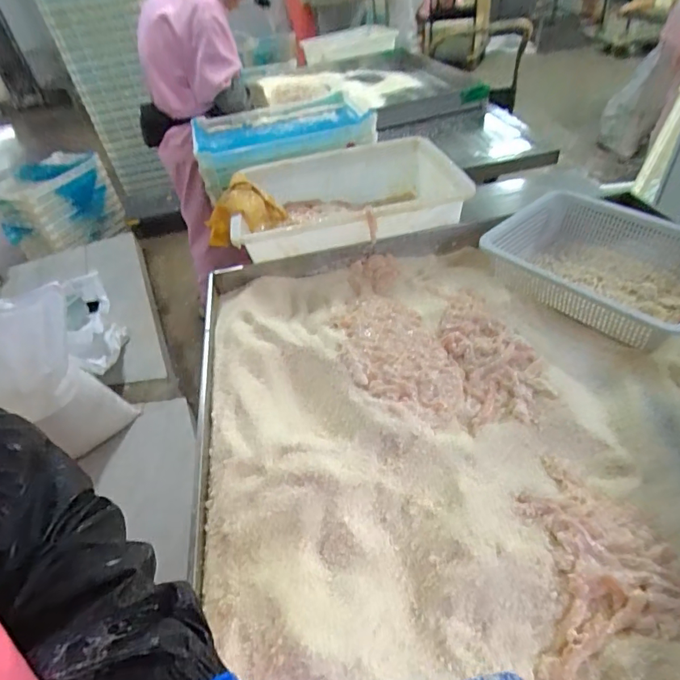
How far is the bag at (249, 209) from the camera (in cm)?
110.5
